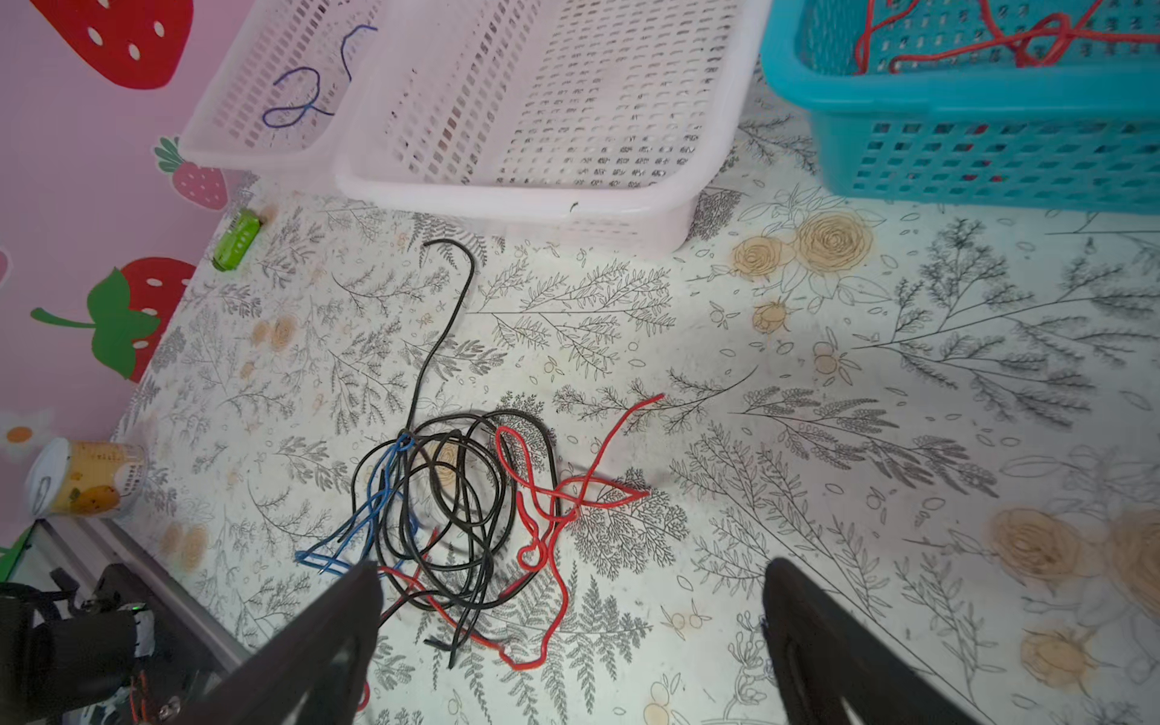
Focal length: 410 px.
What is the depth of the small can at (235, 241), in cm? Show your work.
Real size: about 7.7 cm
Edges: (219, 269), (253, 212)
Size in pixels = sqrt((253 - 219)^2 + (269 - 212)^2) = 66 px
Depth = focal length * real size / size in pixels = 410 * 7.7 / 66 = 47.8 cm
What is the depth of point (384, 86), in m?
0.293
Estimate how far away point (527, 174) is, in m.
0.347
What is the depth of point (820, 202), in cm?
25.0
